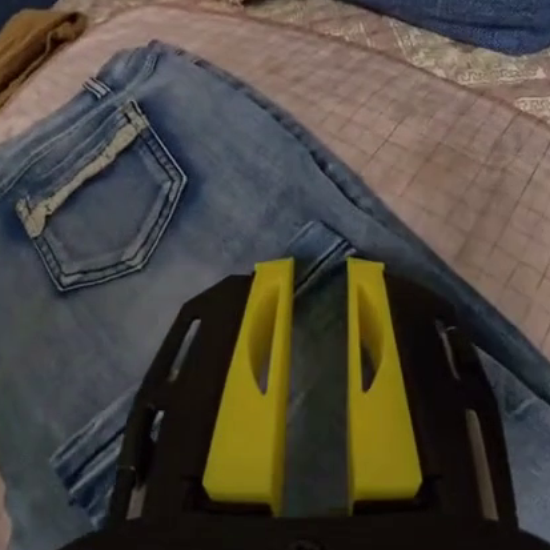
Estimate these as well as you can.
### What's the depth of point (160, 100) in this frame? A rough figure will do. Tell me briefly.
38 centimetres from the camera.

### Out of point (164, 147) and point (77, 386), which is closer in? Tell me briefly.
Point (77, 386), it seems.

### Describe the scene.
A gripper with yellow fingers and a black body is held over a pair of faded blue jeans with a frayed back pocket. The jeans lie on a pinkish cloth with a grid pattern. Brown fabric and more dark blue fabric are partly visible at the top edges.

### Which of point (151, 244) and point (510, 239) is at the greater distance from the camera? Tell me briefly.
That's point (151, 244).

### Measure the straight-line distance from the point at (131, 220) to point (510, 239). A rough figure will do. Tell me briefly.
I get 31 centimetres.

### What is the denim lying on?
It is lying on a pinkish fabric surface.

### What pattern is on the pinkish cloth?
A grid of thin lines

